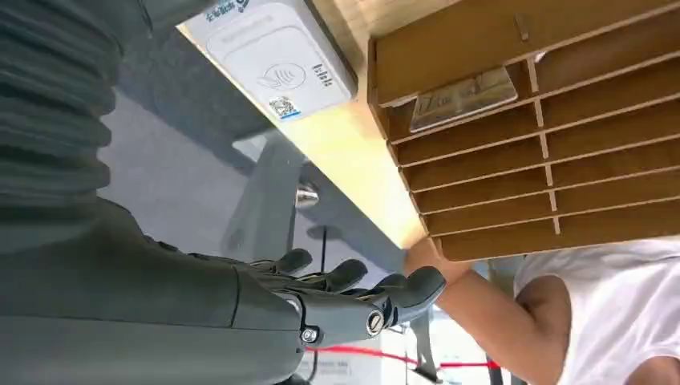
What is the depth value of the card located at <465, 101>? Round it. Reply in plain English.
The card located at <465, 101> is at a depth of 0.19 meters.
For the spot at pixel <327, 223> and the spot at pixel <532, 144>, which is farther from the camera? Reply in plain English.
Between the spot at pixel <327, 223> and the spot at pixel <532, 144>, the more distant from the lens is the spot at pixel <327, 223>.
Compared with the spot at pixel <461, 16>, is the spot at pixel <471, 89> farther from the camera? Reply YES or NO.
NO.
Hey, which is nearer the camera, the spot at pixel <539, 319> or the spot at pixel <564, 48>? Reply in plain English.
Comparing the spot at pixel <539, 319> and the spot at pixel <564, 48>, the smaller distance from the camera belongs to the spot at pixel <564, 48>.
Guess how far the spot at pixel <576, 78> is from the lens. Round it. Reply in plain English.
The spot at pixel <576, 78> is at a depth of 0.21 meters.
